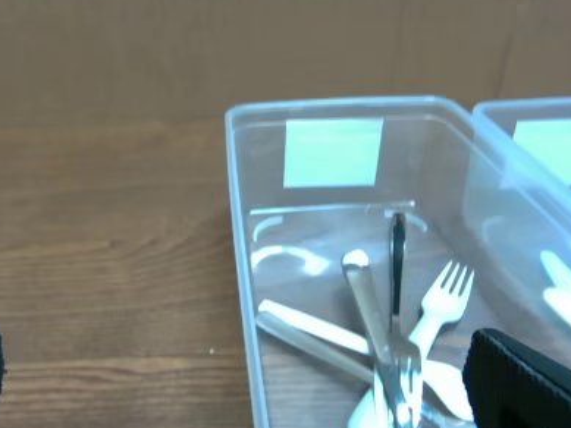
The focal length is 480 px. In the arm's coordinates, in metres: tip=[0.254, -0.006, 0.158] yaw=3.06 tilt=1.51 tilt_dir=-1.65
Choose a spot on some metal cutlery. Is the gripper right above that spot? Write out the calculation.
Metal cutlery: pixel (397, 349)
Going straight down, the gripper lands: below the image
Error right in the image ~ 0.093 m
Error up in the image ~ 0.129 m
Image right, in the arm's axes = (cos(yaw), sin(yaw)) = (cos(3.06), sin(3.06)) = (-0.997, 0.082)
Image up, in the arm's axes = (-sin(yaw), cos(yaw)) = (-0.082, -0.997)
Move = error right * image right + error up * image up = 0.093 * (-0.997, 0.082) + 0.129 * (-0.082, -0.997) = (-0.103, -0.121) m
Target = tip + move = (0.254, -0.006) + (-0.103, -0.121) = (0.151, -0.127) m
Distance to move = sqrt((-0.103)**2 + (-0.121)**2) = 0.159 m
Lined up (within 0.02 m)? 0.159 >= 0.02, so no
